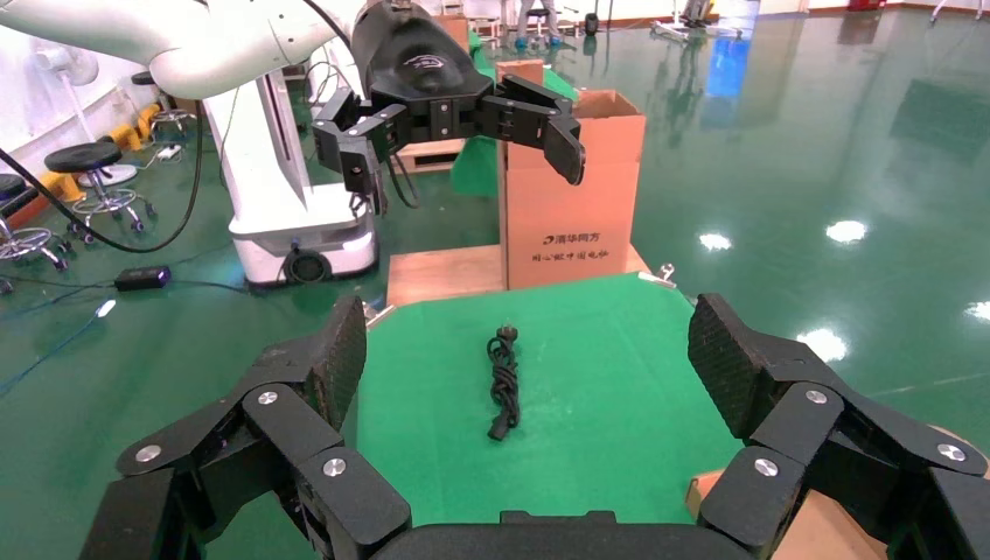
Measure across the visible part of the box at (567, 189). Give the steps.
True size ≈ 39.3 cm
Opposite edges: (505, 188), (635, 191)
Apparent size = √((635 - 505)² + (191 - 188)²) = 130 px
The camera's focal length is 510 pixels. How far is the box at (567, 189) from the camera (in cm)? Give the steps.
Distance from the camera = focal length × true size / apparent size = 510 × 39.3 / 130 = 154.2 cm
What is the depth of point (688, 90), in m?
4.139
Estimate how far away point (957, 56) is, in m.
4.710
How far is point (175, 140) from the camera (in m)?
4.058
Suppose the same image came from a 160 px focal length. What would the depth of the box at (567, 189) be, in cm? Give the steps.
Distance from the camera = focal length × true size / apparent size = 160 × 39.3 / 130 = 48.4 cm
